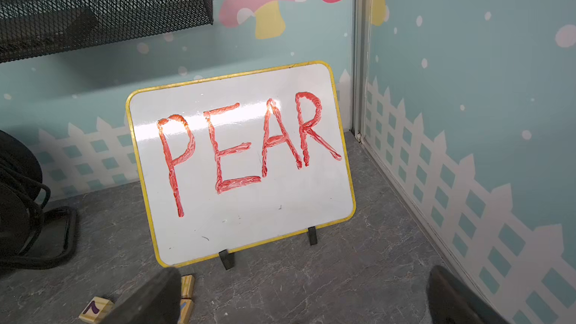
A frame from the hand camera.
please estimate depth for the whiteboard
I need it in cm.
44.1
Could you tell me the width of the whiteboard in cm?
35.2
